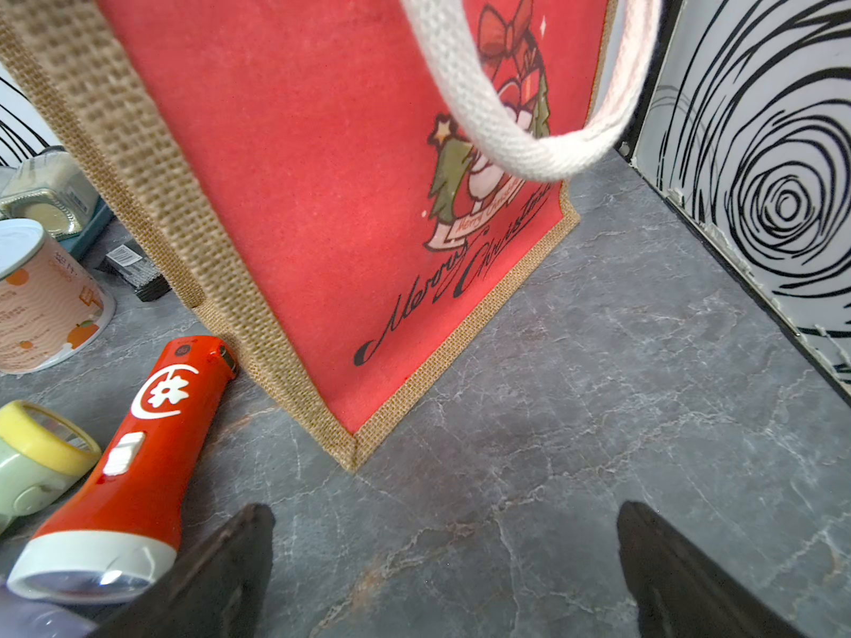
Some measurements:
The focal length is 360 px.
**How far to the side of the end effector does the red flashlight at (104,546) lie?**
From here, 12.5 cm to the left.

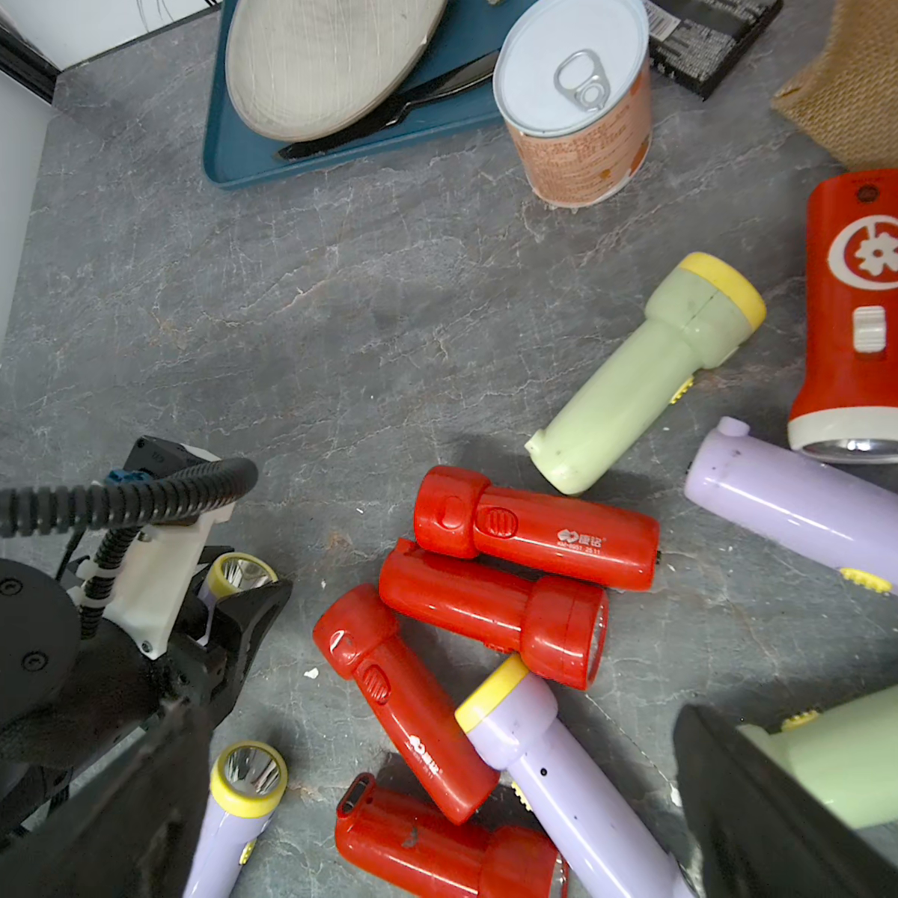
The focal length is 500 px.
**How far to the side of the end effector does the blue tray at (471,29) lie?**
From here, 1.5 cm to the right.

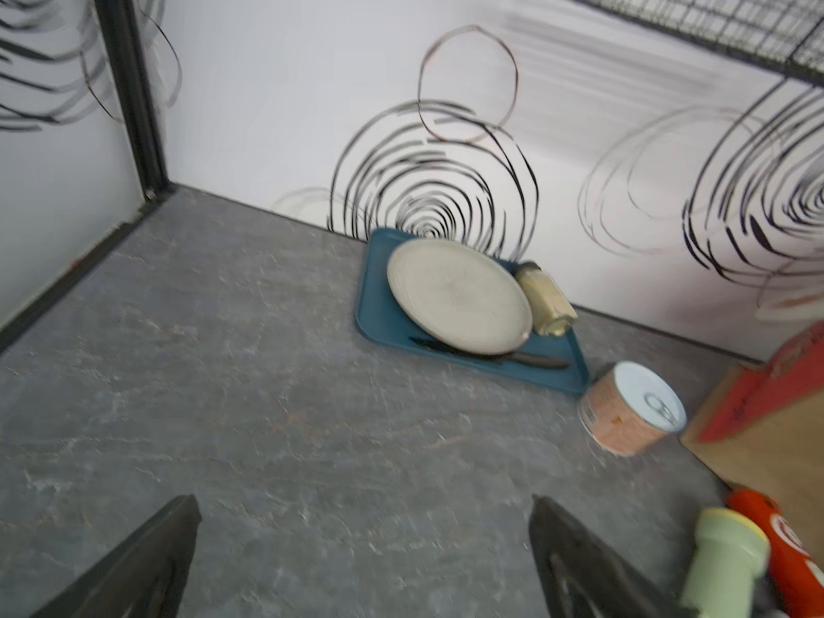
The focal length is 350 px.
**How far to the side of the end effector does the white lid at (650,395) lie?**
From here, 30.7 cm to the right.

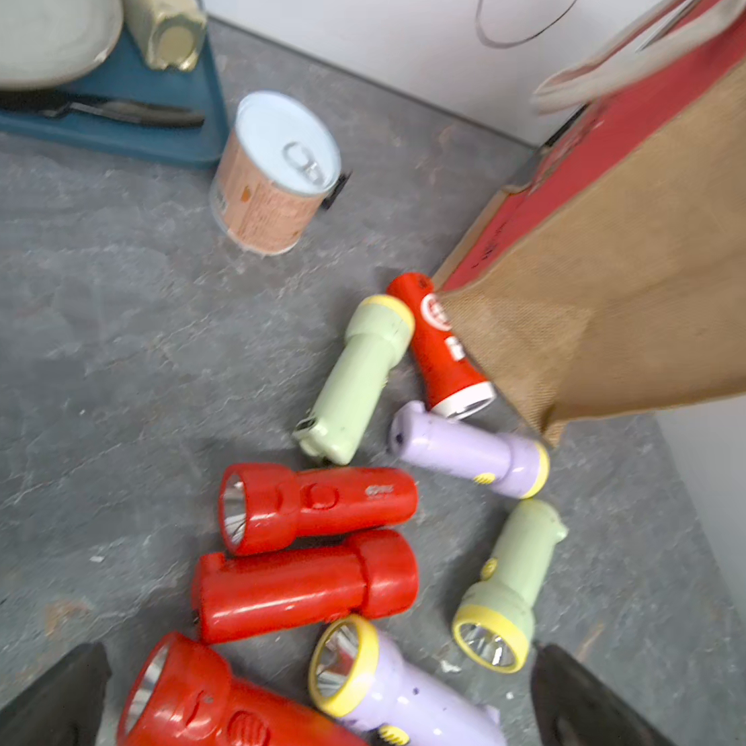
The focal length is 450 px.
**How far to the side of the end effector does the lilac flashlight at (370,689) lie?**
From here, 2.6 cm to the right.

